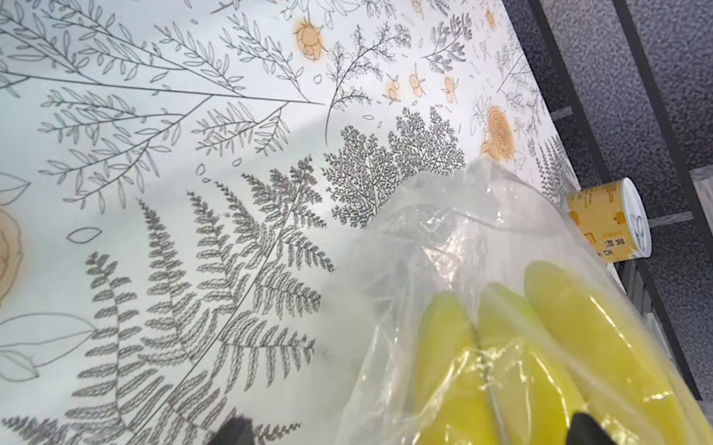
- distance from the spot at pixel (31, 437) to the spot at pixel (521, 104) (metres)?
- The distance is about 0.42 metres.
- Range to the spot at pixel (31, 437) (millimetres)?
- The spot at pixel (31, 437) sits about 142 millimetres away.
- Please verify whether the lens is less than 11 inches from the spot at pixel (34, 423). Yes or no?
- yes
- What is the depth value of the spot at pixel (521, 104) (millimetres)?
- Roughly 442 millimetres.
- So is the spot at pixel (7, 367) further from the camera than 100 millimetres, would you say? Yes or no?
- yes
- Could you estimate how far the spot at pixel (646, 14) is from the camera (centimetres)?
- The spot at pixel (646, 14) sits about 46 centimetres away.
